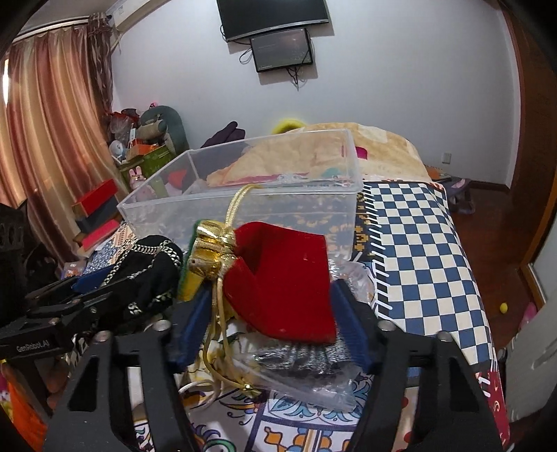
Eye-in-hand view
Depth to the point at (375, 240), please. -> 19 cm
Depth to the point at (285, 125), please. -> 145 cm
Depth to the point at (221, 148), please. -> 30 cm
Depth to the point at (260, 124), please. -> 150 cm
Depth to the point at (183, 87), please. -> 139 cm
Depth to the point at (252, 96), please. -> 137 cm
